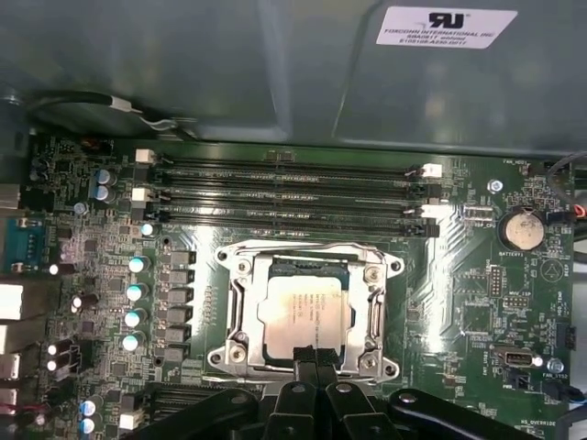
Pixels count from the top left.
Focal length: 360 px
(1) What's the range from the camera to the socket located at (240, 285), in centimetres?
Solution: 19.9
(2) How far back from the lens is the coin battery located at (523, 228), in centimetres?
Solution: 19.3
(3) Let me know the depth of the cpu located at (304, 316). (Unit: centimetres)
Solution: 19.1
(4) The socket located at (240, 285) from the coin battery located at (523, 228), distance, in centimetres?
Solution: 15.5
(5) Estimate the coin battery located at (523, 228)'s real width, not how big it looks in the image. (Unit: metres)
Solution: 0.023
